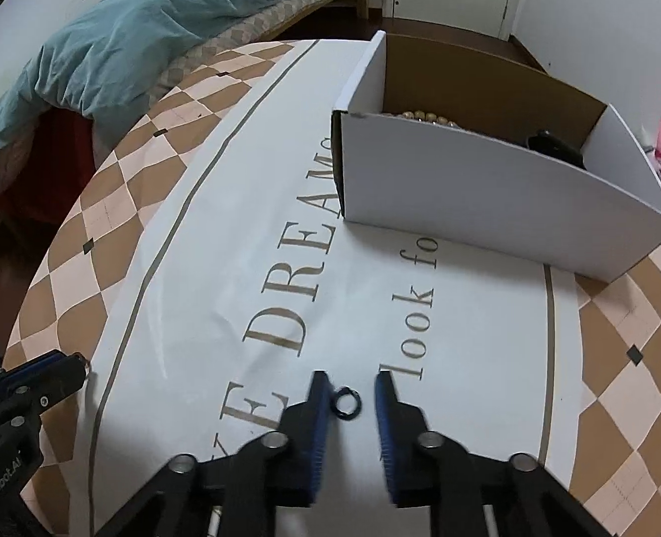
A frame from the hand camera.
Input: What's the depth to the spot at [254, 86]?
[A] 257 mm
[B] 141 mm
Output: A
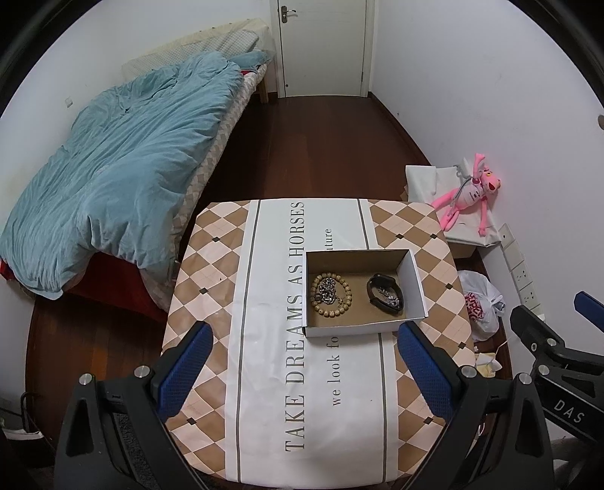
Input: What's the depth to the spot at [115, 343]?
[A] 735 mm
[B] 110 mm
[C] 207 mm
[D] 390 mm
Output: A
